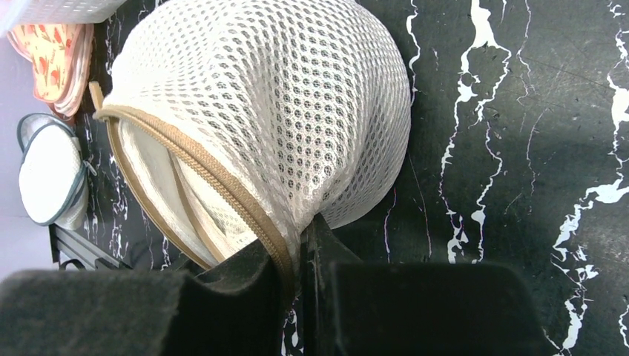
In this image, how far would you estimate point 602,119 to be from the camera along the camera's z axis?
14.4cm

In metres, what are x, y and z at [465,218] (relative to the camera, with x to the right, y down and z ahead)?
(0.086, 0.021, 0.184)

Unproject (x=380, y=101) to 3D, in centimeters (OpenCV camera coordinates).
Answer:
(3.1, -3.8, 15.3)

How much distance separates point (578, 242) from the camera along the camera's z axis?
154 millimetres

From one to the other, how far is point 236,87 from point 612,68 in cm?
16.1

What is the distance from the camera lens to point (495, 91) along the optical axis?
16.7 cm

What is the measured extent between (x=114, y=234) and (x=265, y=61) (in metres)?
0.482

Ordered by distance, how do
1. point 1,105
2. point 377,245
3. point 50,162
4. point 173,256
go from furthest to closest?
1. point 1,105
2. point 50,162
3. point 173,256
4. point 377,245

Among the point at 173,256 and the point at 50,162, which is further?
the point at 50,162

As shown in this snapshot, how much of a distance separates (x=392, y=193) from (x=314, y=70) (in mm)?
110

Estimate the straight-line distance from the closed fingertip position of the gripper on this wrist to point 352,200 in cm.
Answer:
3.2

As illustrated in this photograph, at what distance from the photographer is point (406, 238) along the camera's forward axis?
0.678ft

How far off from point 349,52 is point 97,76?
0.457m

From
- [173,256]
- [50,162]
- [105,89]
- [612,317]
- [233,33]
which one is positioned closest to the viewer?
[233,33]

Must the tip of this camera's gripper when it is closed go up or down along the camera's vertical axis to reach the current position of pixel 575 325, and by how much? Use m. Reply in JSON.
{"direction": "down", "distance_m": 0.055}

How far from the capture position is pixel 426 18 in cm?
18.3

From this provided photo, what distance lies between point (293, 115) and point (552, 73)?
129 mm

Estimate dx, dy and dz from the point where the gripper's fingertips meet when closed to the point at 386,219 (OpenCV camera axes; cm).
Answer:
(5.6, 0.9, 6.5)

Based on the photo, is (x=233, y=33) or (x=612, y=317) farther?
(x=612, y=317)

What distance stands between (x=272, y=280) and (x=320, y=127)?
6.0cm

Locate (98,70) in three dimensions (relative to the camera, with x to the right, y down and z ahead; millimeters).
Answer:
(-302, -155, 443)

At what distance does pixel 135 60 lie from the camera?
132mm

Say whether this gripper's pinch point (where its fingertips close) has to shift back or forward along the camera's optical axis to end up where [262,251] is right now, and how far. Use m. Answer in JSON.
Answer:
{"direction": "back", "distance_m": 0.055}

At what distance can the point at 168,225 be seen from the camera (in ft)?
0.607

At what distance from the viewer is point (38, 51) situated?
496 millimetres

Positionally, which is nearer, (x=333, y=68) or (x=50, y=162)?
(x=333, y=68)

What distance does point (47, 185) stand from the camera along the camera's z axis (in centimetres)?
49.8
